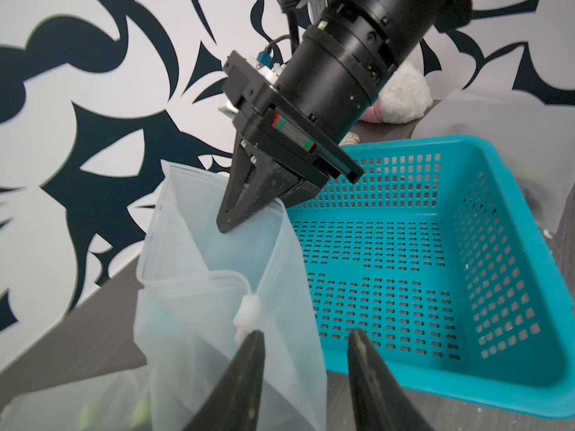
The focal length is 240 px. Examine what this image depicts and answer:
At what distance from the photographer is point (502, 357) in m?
0.191

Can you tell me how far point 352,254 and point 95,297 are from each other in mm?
454

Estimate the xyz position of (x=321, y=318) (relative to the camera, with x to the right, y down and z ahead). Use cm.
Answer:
(4.3, 11.9, 30.1)

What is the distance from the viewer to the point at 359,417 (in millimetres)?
81

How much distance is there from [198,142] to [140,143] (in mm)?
113

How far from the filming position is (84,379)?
35.4 centimetres

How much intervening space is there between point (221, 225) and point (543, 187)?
1.397ft

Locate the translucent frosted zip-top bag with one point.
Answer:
(219, 261)

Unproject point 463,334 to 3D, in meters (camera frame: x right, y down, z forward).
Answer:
(0.183, 0.115, 0.243)

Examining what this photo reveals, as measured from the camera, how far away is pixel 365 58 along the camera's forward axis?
13.2 cm

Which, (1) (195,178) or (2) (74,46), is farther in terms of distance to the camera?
(2) (74,46)

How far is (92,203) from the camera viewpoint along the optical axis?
456 millimetres

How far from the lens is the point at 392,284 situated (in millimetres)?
299

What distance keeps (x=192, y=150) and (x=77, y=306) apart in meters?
0.339

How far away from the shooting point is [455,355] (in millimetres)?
236

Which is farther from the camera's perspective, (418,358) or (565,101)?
(565,101)

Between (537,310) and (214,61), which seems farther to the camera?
(214,61)

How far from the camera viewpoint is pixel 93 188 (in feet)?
1.478
